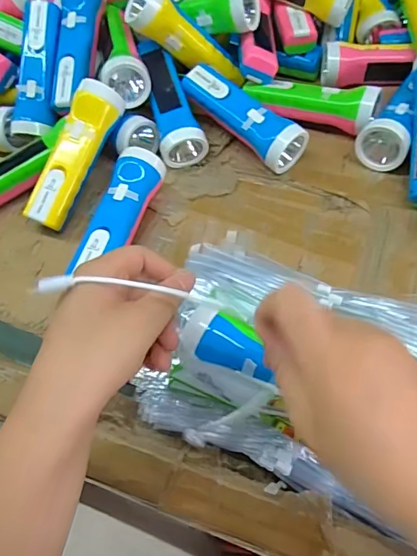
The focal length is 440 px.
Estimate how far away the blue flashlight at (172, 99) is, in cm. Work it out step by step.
Edges: (149, 40), (176, 169)
Real size ≈ 15.6 cm
Size in pixels = √((176 - 149)² + (169 - 40)²) = 132 px
Distance = focal length · real size / size in pixels = 440 · 15.6 / 132 = 52.0 cm
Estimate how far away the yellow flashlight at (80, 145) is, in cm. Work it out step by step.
Edges: (107, 86), (35, 221)
Real size ≈ 16.4 cm
Size in pixels = √((107 - 35)² + (221 - 86)²) = 153 px
Distance = focal length · real size / size in pixels = 440 · 16.4 / 153 = 47.2 cm
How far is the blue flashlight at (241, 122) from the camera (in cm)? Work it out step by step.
Edges: (194, 66), (298, 160)
Real size ≈ 16.2 cm
Size in pixels = √((298 - 194)² + (160 - 66)²) = 140 px
Distance = focal length · real size / size in pixels = 440 · 16.2 / 140 = 50.9 cm
